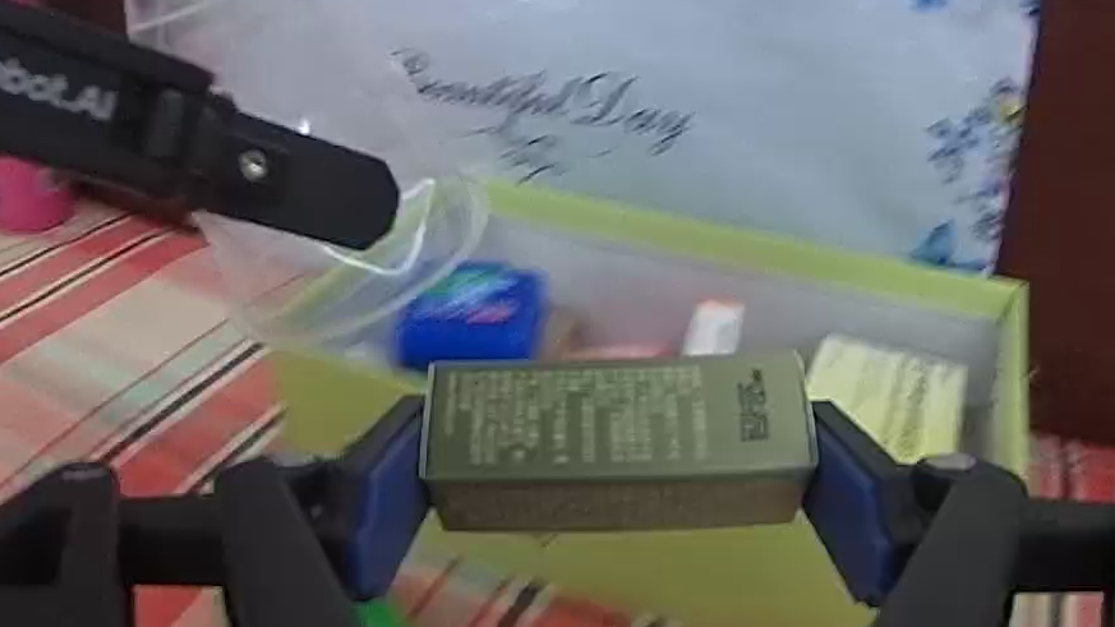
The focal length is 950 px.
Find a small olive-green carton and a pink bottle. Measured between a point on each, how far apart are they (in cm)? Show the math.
Small olive-green carton: pixel (617, 438), depth ≈ 13.1 cm
Pink bottle: pixel (28, 196), depth ≈ 57.8 cm
Gap across the image ≈ 41.5 cm
Depth gap = 57.8 - 13.1 = 44.7 cm
Straight-line distance = sqrt(gap across the image^2 + depth gap^2) = sqrt(41.5^2 + 44.7^2) = 61.0 cm
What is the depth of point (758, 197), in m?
0.454
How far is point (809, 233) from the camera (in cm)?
45.2
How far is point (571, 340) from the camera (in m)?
0.457
